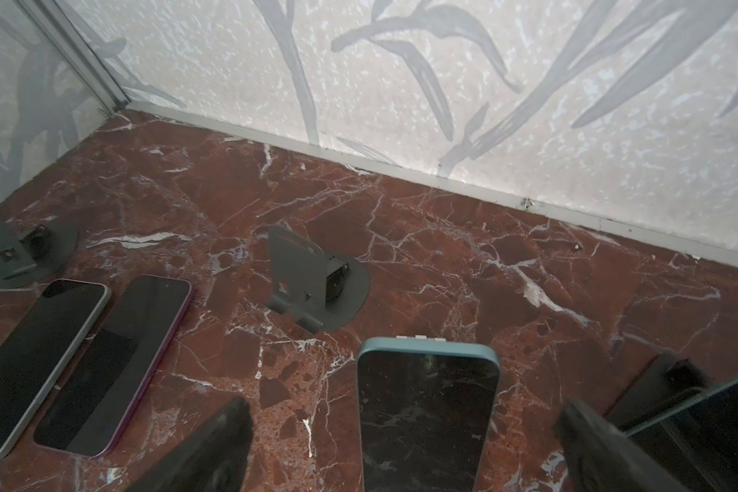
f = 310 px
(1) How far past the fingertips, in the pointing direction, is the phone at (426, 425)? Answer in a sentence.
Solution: Only counting the approach direction, the phone at (426, 425) is forward of the fingertip plane by 4.5 centimeters.
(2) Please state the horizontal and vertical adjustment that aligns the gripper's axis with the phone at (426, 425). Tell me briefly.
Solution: Move 1.6 centimeters right and 7.5 centimeters down.
